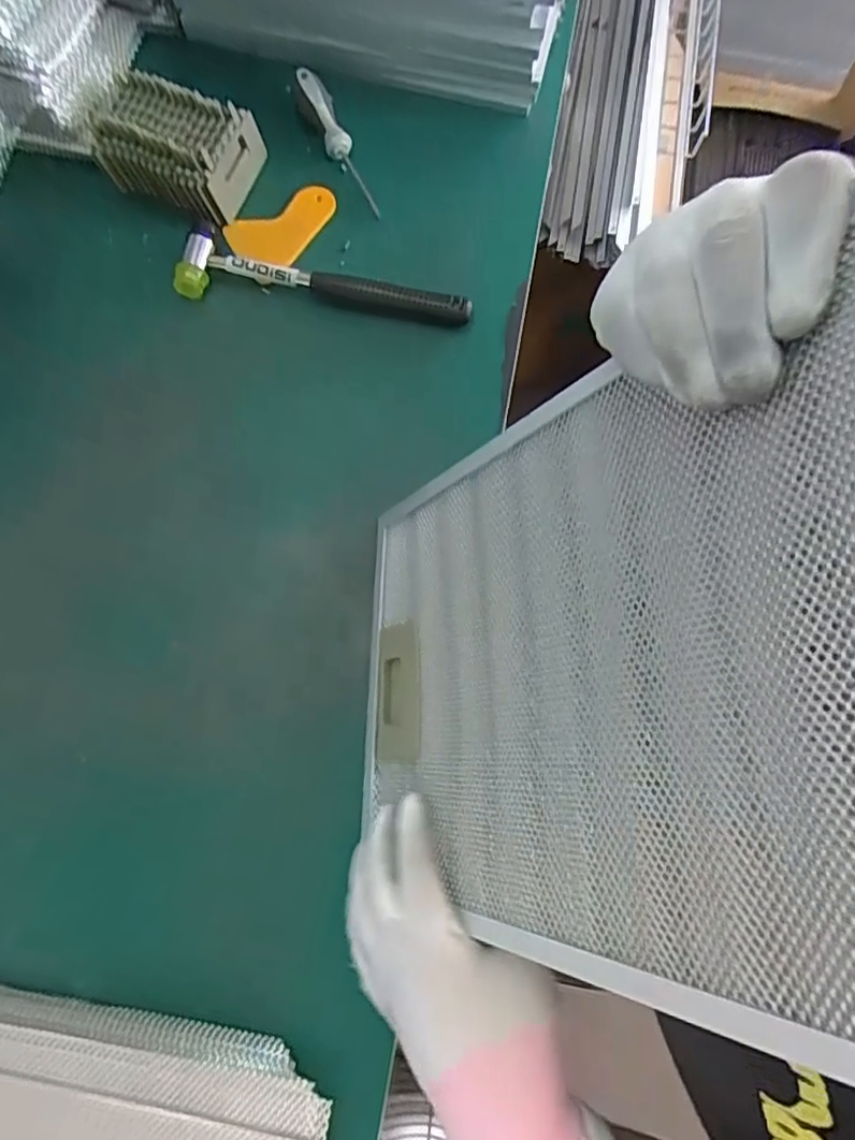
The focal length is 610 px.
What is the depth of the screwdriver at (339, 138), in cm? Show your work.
Edge pixels: (303, 67), (376, 217)
Real size parallel to the image plane ~ 15.0 cm
Size in the image = sqrt((376 - 303)**2 + (217 - 67)**2) = 167 px
Depth = focal length * real size / size in the image = 610 * 15.0 / 167 = 54.8 cm
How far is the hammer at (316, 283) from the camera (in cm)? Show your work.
Edge pixels: (175, 269), (472, 304)
Real size parallel to the image plane ~ 25.2 cm
Size in the image = sqrt((472 - 175)**2 + (304 - 269)**2) = 299 px
Depth = focal length * real size / size in the image = 610 * 25.2 / 299 = 51.4 cm
